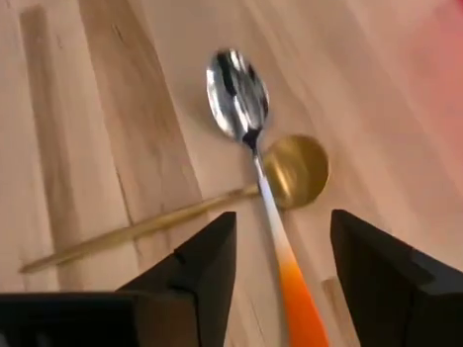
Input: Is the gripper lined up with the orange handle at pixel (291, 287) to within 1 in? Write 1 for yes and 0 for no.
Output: 0
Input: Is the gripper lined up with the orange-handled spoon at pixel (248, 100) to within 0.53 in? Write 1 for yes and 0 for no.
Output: 0
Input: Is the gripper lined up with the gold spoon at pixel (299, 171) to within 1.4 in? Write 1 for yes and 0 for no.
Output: 1
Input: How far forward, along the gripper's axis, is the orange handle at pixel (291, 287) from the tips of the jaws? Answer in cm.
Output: 3.9 cm
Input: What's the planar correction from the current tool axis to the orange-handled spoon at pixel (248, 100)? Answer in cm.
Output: 1.5 cm to the left, then 2.8 cm up
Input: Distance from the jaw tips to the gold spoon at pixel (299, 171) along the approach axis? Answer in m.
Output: 0.072 m
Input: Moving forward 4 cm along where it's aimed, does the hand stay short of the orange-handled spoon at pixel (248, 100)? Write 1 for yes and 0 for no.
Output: 1
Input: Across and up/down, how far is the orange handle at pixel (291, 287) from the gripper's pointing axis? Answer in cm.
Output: 0.8 cm to the right, then 6.1 cm down
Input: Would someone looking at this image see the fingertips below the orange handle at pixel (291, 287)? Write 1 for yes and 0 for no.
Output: 0
